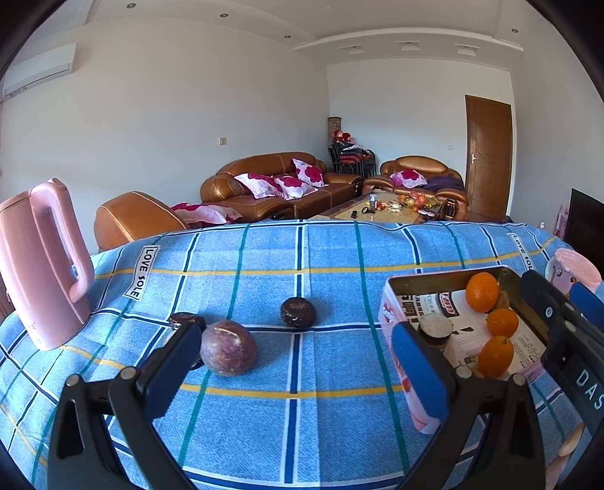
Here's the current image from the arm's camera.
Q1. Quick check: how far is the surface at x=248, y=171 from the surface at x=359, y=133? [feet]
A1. I get 8.3 feet.

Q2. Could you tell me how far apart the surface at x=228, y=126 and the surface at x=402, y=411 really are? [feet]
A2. Straight line: 9.6 feet.

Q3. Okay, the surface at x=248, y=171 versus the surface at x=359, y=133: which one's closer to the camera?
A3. The surface at x=248, y=171 is nearer.

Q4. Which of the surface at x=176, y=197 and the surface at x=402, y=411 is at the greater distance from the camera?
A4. The surface at x=176, y=197, by depth.

